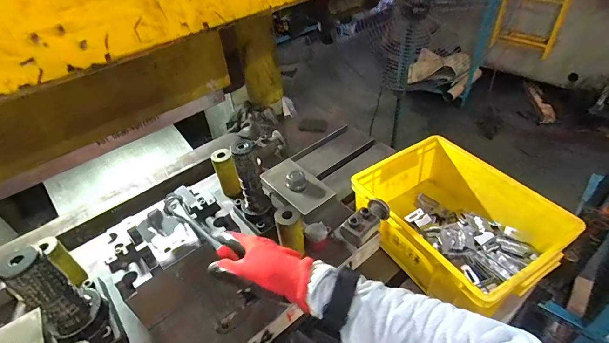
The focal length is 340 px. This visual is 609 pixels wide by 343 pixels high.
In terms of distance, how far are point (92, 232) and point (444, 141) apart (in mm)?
858

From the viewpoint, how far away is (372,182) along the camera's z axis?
0.747 m

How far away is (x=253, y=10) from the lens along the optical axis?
0.451 ft

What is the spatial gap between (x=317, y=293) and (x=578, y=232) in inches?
20.41

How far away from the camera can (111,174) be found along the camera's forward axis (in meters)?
1.143

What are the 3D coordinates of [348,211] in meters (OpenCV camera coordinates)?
(0.085, 0.078, 0.650)

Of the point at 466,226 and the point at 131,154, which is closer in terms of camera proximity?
the point at 466,226

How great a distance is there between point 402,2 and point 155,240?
1.523 m

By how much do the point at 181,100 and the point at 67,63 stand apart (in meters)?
0.223

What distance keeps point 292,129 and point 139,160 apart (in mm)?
556

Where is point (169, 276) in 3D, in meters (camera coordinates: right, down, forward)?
(-0.195, 0.151, 0.485)

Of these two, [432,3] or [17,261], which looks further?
[432,3]

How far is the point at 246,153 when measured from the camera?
1.752 ft

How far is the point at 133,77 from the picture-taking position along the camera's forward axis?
0.941ft

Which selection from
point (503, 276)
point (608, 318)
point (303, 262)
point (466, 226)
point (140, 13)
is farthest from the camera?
point (608, 318)

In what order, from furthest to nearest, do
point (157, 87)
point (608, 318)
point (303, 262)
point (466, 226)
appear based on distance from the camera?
point (608, 318), point (466, 226), point (303, 262), point (157, 87)

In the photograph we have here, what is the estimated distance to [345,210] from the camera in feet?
2.139

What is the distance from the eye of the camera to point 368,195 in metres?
0.689

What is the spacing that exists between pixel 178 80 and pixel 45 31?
0.726 feet

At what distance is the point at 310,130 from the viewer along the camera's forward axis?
3.621 ft

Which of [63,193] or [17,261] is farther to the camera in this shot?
[63,193]

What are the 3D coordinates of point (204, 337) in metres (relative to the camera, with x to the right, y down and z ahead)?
(-0.142, 0.234, 0.475)

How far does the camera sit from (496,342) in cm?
30.7
